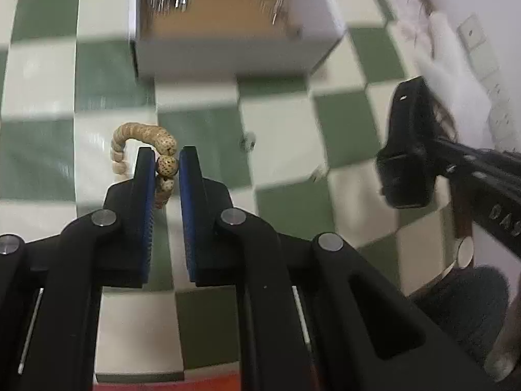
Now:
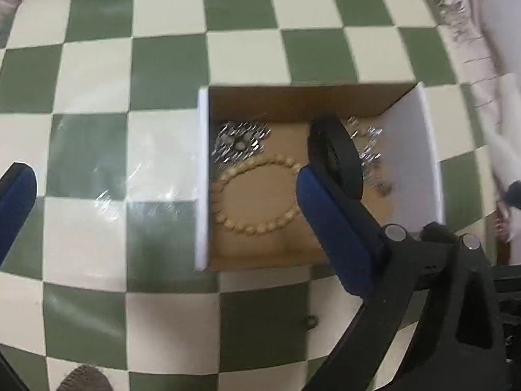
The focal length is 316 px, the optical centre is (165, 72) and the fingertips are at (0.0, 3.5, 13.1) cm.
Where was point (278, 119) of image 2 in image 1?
out of view
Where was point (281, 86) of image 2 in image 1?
out of view
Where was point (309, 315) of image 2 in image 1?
[244, 137]
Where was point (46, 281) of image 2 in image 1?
[3, 120]
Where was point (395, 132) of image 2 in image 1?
out of view
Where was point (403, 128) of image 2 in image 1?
out of view
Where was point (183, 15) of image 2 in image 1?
out of view
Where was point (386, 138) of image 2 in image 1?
out of view
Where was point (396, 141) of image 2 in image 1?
out of view
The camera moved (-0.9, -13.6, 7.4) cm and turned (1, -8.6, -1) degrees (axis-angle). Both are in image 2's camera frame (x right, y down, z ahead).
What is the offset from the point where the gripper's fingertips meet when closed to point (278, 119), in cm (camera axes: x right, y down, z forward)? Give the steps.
In image 1: out of view, so can't triangulate
Depth by eye ≈ 25.5 cm
Right of the camera ≈ 9.6 cm
Down from the camera ≈ 4.0 cm
From the fingertips = (right, down, depth) - fingertips = (9.6, 4.0, 25.5) - (0.0, 3.5, 13.1) = (9.6, 0.5, 12.4) cm
Between the fingers? no
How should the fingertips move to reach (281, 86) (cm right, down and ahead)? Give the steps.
In image 1: out of view, so can't triangulate
Depth by eye ≈ 20.6 cm
Right of the camera ≈ 7.9 cm
Down from the camera ≈ 1.0 cm
From the fingertips = (right, down, depth) - fingertips = (7.9, 1.0, 20.6) - (0.0, 3.5, 13.1) = (7.9, -2.5, 7.5) cm
Between the fingers? no
